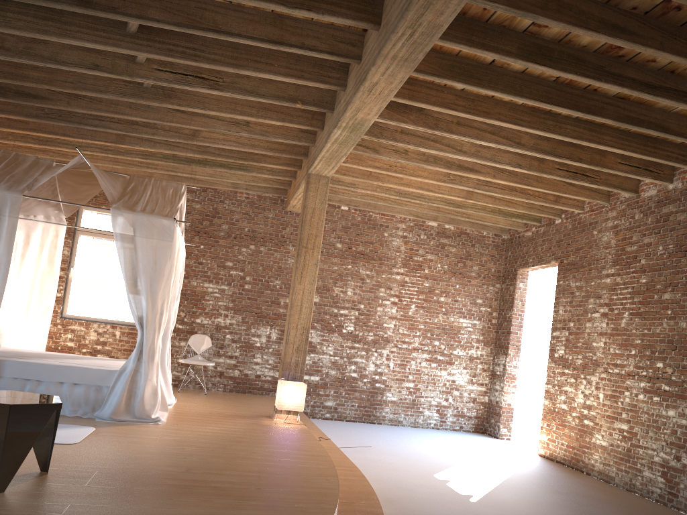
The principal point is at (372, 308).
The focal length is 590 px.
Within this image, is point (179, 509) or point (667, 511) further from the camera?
point (667, 511)

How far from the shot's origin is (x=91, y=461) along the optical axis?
4194mm

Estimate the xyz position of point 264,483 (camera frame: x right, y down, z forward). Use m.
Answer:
(-0.75, 1.23, 4.15)

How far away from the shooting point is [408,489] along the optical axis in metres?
5.82

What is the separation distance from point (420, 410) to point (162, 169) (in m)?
5.87

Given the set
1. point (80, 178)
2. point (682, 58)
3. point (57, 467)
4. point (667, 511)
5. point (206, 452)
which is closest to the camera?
point (57, 467)

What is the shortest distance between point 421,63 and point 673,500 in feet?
17.1

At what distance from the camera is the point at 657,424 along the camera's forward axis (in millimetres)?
6780

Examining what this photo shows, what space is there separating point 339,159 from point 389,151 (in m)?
0.89

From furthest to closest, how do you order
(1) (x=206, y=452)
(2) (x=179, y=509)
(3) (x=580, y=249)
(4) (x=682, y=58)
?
(3) (x=580, y=249)
(1) (x=206, y=452)
(4) (x=682, y=58)
(2) (x=179, y=509)

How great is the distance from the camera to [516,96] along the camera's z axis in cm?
525

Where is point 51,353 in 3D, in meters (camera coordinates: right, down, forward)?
(-3.86, 0.53, 7.13)

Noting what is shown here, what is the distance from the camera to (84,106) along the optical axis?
6.50 metres

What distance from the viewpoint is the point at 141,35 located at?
5.01 metres

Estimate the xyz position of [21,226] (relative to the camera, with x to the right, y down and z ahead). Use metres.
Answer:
(-4.43, -1.04, 7.45)

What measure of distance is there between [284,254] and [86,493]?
6.87 metres

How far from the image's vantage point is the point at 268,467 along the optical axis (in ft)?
15.3

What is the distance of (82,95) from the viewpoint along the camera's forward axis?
6498 mm

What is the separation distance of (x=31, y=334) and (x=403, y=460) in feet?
16.2

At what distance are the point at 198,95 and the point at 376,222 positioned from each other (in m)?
4.66

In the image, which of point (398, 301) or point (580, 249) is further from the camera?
point (398, 301)

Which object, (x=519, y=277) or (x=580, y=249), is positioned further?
(x=519, y=277)

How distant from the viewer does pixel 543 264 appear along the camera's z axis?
966 cm
